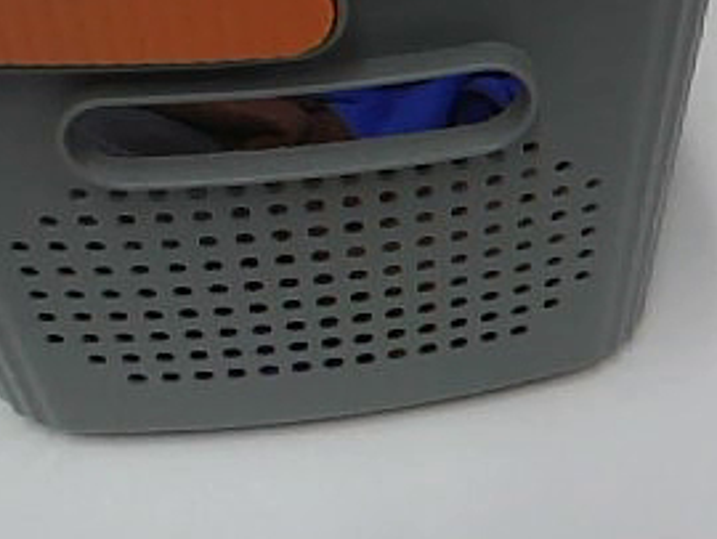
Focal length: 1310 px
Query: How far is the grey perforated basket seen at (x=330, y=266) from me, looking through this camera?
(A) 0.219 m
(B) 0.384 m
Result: (B)
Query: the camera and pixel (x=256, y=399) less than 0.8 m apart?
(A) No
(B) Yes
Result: (B)
